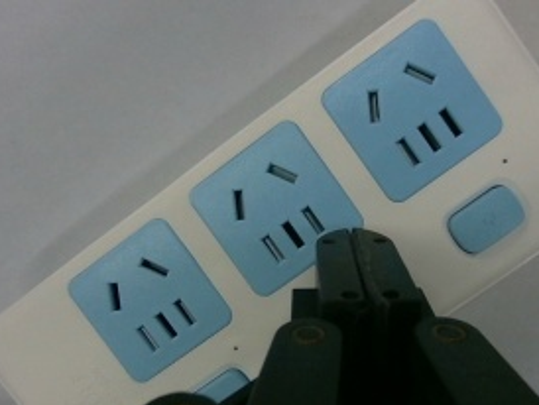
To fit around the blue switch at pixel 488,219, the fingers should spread 1.1 cm.
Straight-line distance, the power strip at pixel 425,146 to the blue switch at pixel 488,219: 2.4 cm.
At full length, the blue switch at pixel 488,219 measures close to 1.8 cm.
